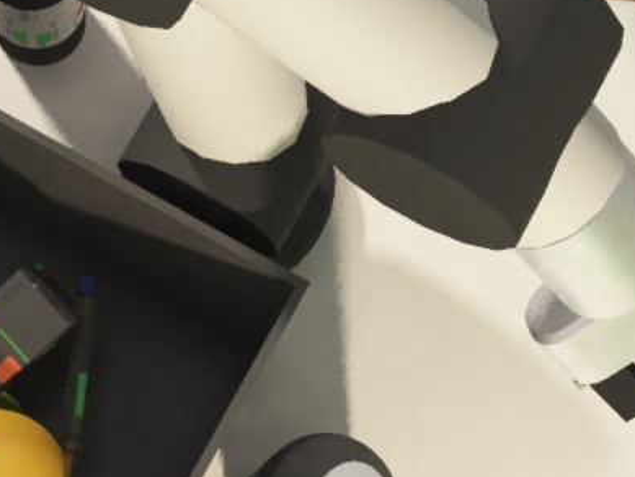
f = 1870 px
(1) Next: the surface at [113, 270] or the surface at [211, 38], which is closer to the camera? Return JSON.
Solution: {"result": "surface at [211, 38]"}
(2) the depth at the surface at [30, 35]? (in metres) Return JSON.
Solution: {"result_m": 1.116}
(3) Guess how far the surface at [185, 471] is from the lens. (in metres) Return JSON.
Solution: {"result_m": 1.141}
(4) What's the camera's distance to the surface at [133, 356]? (in metres) Return JSON.
Solution: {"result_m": 1.151}
(5) In this image, is the surface at [124, 415] over 2.7 meters away from the camera? Return JSON.
Solution: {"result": false}
(6) how far is the surface at [211, 38] from the surface at [124, 415] in real life
(in metres) Return JSON.
Solution: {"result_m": 0.390}
(7) If you measured straight from the surface at [113, 270] to the surface at [133, 356] with a ruler, what would you get? (in metres) Return JSON.
Solution: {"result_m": 0.056}
(8) What's the range from the camera to the surface at [90, 472]? (in metres) Return JSON.
Solution: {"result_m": 1.135}
